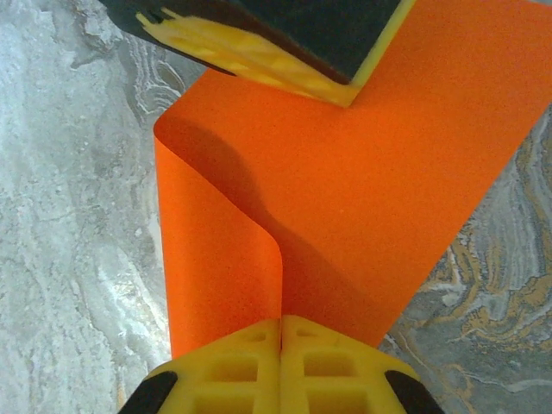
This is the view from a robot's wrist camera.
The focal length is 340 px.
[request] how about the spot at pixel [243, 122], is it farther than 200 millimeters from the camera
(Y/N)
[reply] N
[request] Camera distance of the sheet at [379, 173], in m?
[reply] 0.101 meters
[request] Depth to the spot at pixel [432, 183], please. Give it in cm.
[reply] 9.9 centimeters
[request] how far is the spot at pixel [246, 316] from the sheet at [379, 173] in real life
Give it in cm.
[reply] 5.9 centimeters
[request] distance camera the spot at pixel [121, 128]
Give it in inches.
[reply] 4.9 inches
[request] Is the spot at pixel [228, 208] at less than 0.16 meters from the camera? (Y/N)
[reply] Y
